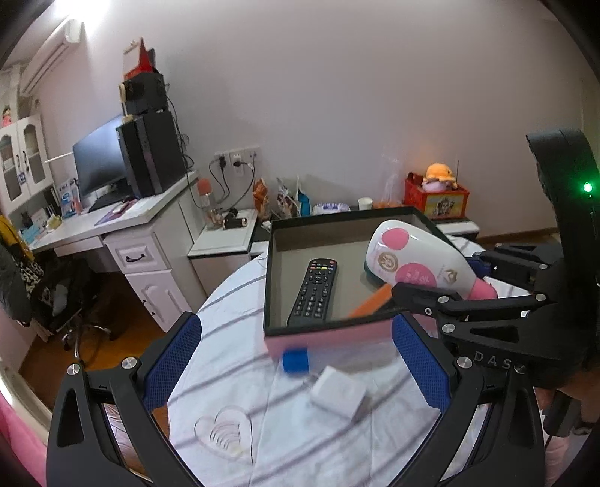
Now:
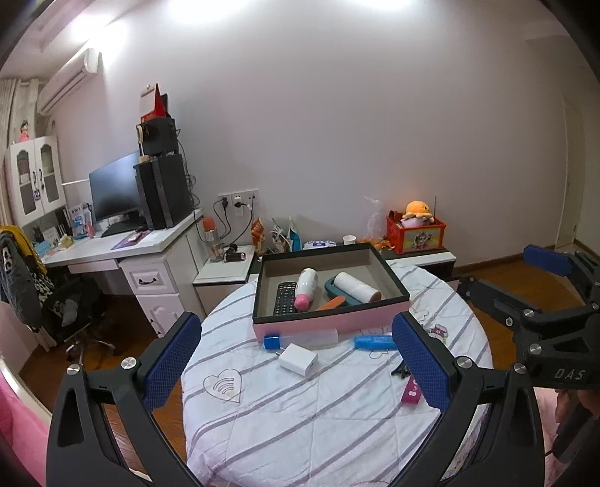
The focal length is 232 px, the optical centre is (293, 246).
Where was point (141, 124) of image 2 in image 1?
[124, 82]
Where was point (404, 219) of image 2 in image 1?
[425, 183]
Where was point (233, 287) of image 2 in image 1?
[235, 260]
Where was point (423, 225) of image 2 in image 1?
[446, 190]
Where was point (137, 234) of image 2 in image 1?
[123, 205]
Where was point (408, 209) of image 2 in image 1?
[430, 171]
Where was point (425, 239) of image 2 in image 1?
[447, 206]
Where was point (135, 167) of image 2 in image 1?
[118, 129]
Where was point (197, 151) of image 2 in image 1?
[190, 107]
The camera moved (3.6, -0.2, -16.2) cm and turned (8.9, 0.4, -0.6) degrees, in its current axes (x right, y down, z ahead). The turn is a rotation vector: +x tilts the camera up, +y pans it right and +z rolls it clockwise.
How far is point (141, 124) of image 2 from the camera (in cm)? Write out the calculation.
Same point in image 1: (124, 82)
Lens distortion: too large to triangulate
Depth ≈ 85.8 cm
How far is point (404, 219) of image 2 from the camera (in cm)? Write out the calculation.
Same point in image 1: (425, 183)
Lens distortion: too large to triangulate
Depth ≈ 121.1 cm
